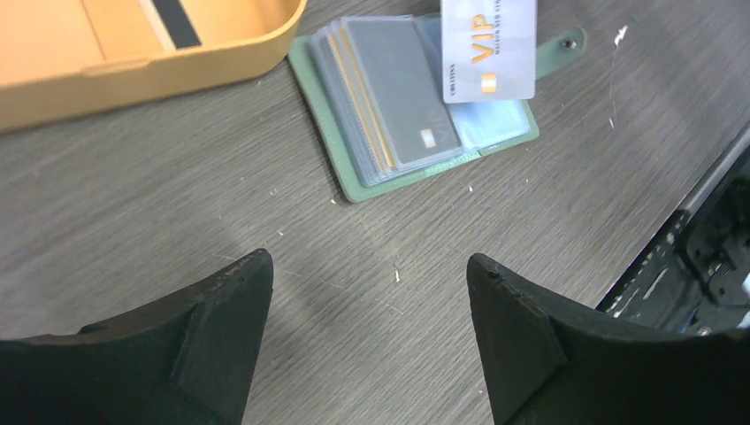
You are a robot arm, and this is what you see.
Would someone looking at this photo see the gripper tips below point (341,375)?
No.

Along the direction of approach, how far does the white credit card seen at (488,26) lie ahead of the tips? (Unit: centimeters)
14cm forward.

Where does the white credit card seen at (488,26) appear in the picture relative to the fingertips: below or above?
In the picture, the white credit card seen at (488,26) is above the fingertips.

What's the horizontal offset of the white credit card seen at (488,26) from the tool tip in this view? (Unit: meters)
Should be 0.07m to the right.

